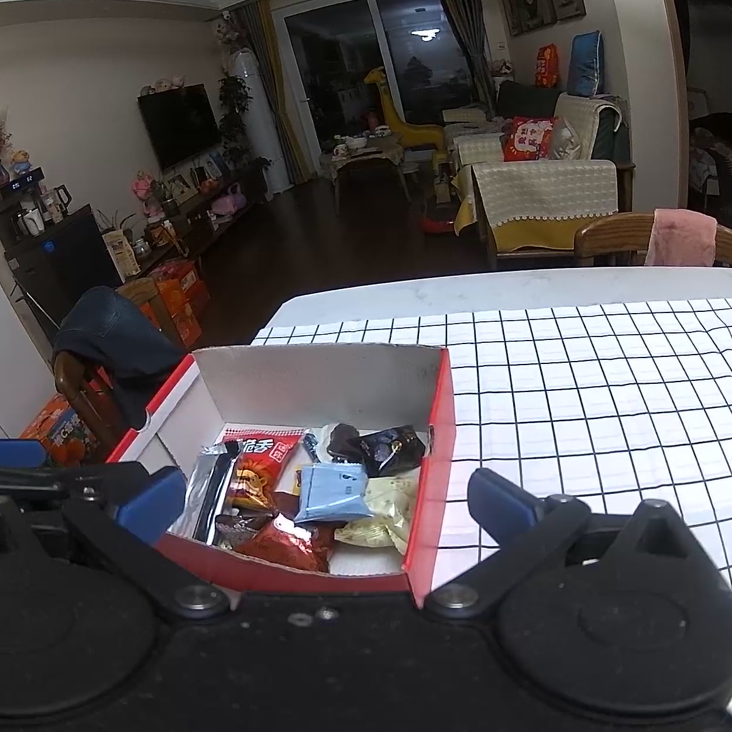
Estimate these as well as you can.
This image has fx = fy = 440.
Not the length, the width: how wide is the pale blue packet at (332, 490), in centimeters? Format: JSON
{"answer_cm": 5.2}
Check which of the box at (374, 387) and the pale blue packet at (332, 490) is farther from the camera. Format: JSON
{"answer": "box"}
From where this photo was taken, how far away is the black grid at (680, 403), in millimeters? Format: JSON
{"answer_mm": 360}
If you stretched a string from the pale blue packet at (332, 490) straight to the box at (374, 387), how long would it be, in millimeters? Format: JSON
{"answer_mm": 119}
